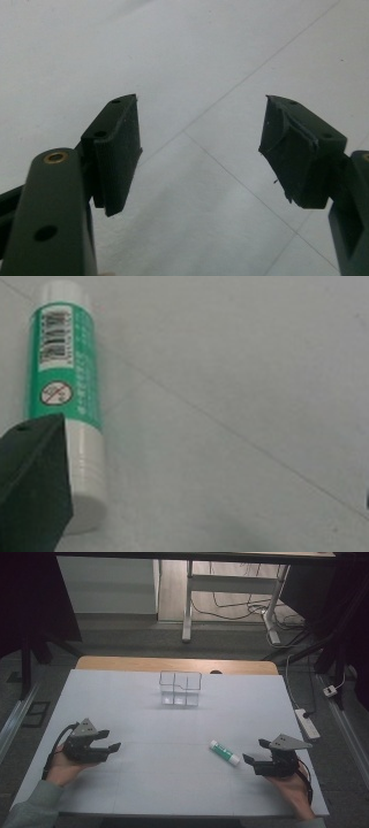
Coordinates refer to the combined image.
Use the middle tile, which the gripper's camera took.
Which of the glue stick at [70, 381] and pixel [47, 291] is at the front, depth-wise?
The glue stick at [70, 381].
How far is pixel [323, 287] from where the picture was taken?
~21.4 centimeters.
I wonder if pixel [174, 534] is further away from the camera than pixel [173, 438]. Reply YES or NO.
NO.
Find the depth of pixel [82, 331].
~16.2 centimeters.
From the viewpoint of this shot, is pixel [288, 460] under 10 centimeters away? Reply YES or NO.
NO.
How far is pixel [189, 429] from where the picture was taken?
~16.2 centimeters.
